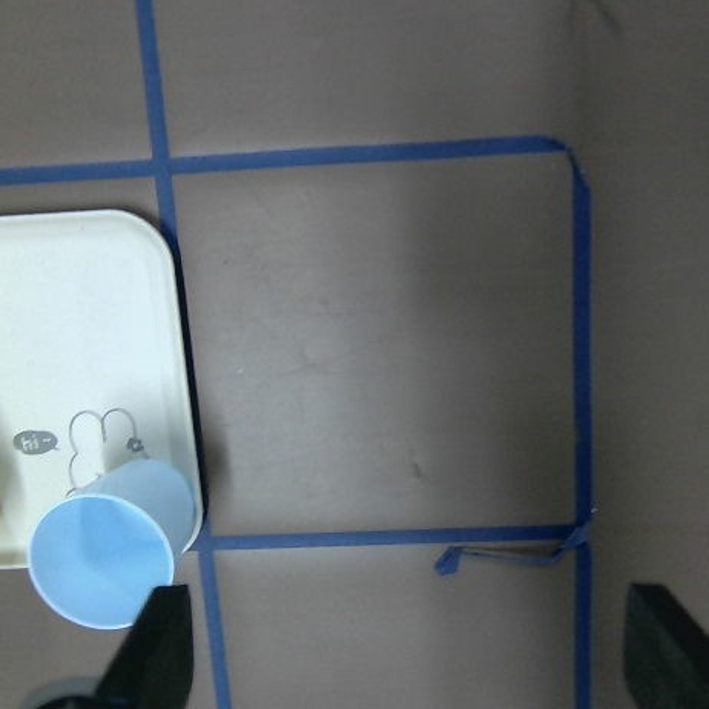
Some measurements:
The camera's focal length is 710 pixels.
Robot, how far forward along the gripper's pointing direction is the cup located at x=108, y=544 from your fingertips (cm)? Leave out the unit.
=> 24.7
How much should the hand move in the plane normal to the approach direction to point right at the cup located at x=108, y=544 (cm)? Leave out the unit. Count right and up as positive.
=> [-16.0, -8.6]
